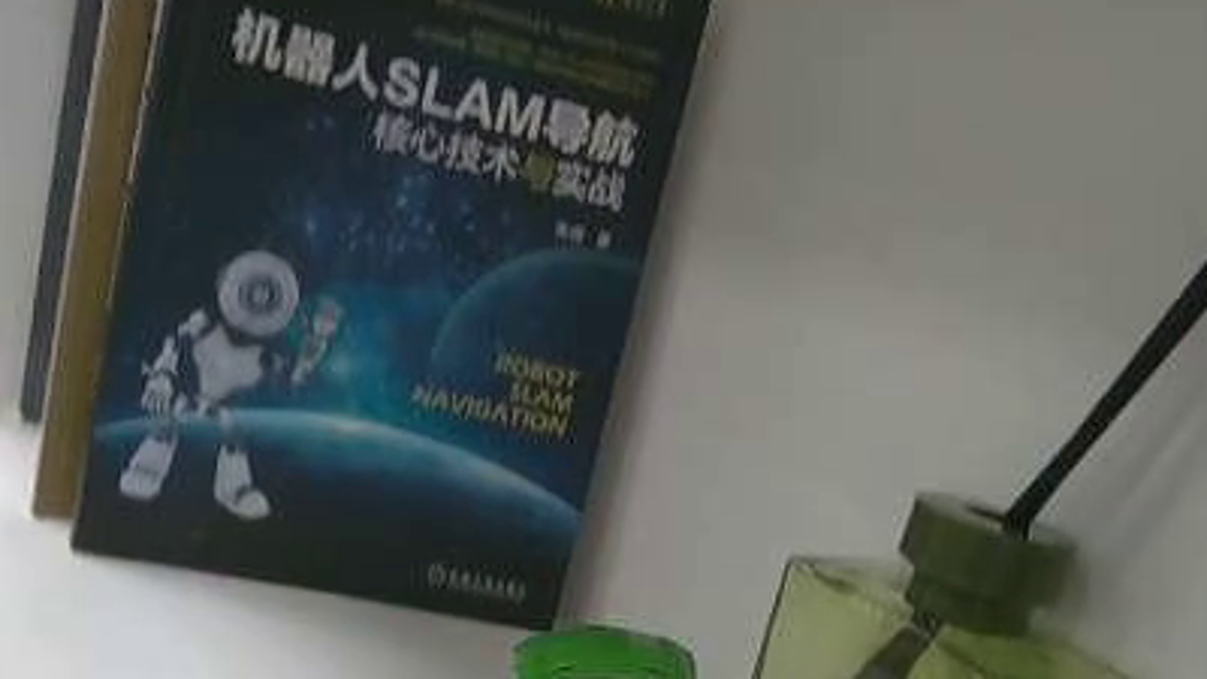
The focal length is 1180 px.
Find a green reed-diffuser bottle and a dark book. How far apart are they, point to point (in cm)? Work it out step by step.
Green reed-diffuser bottle: pixel (915, 674), depth: about 28.3 cm
Dark book: pixel (417, 98), depth: about 41.6 cm
Difference in the image plane: about 22.9 cm
Depth difference = 41.6 - 28.3 = 13.3 cm
Distance = sqrt(difference in the image plane^2 + depth difference^2) = sqrt(22.9^2 + 13.3^2) = 26.5 cm
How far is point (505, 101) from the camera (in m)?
0.421
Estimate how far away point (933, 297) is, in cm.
33.2
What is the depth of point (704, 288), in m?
0.414
